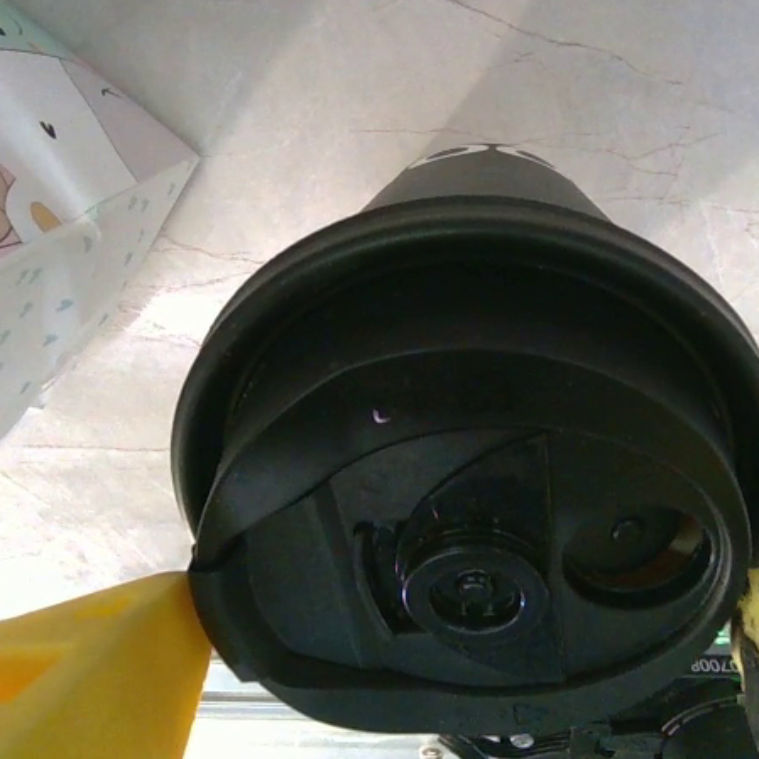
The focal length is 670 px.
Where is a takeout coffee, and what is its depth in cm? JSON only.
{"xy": [475, 455], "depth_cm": 7.2}
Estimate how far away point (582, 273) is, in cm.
8.1
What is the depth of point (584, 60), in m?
0.167
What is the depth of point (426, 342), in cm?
7.2
